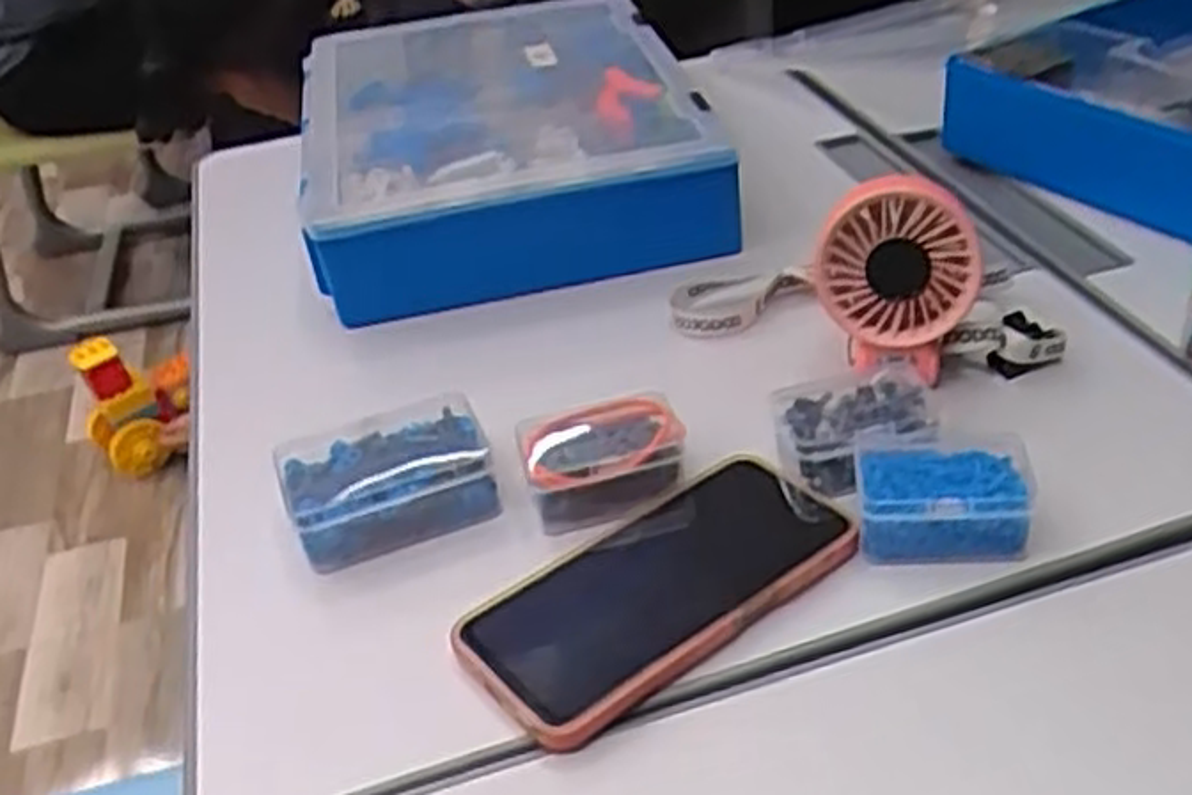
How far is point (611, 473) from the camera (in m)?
0.53
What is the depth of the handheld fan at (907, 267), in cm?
58.6
